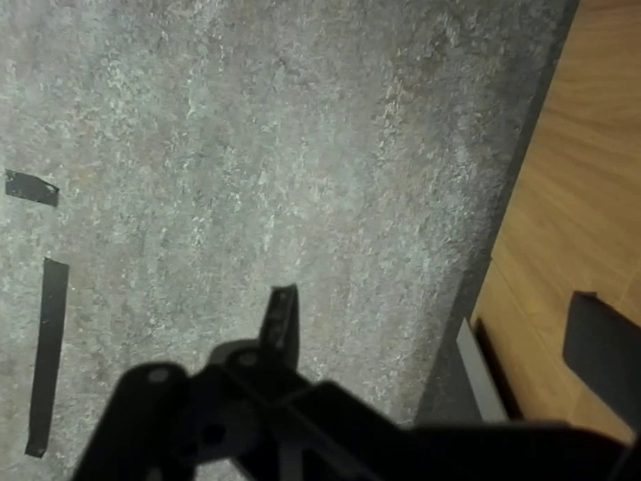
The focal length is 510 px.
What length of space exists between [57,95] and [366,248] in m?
0.61

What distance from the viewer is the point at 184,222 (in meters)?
0.97

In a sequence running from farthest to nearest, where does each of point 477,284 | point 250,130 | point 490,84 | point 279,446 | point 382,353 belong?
point 382,353
point 477,284
point 250,130
point 490,84
point 279,446

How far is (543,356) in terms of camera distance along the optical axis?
21.85 inches

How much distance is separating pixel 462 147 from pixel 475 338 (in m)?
0.33

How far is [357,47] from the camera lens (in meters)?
0.84

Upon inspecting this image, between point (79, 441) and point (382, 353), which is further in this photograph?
point (79, 441)

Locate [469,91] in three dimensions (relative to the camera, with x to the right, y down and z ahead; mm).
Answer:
(248, -247, 843)

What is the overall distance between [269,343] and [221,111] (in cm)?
82.1

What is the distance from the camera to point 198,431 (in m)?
0.11

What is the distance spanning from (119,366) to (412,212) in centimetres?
69.5

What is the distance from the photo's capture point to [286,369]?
0.11m

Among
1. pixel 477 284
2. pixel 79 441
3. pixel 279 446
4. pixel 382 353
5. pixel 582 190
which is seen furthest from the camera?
pixel 79 441

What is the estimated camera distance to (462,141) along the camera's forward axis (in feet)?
2.86

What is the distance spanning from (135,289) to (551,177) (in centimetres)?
78.5

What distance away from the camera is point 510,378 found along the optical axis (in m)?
0.62

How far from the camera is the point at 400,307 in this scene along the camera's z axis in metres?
0.99

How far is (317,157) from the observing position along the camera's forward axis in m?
0.90

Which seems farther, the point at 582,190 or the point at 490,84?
the point at 490,84

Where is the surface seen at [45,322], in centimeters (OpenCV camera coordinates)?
(-57.0, 17.0, 107.4)

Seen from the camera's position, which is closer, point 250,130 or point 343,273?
point 250,130

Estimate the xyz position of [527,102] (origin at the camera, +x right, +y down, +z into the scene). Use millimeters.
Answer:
(343, -228, 841)

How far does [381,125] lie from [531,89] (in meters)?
0.25
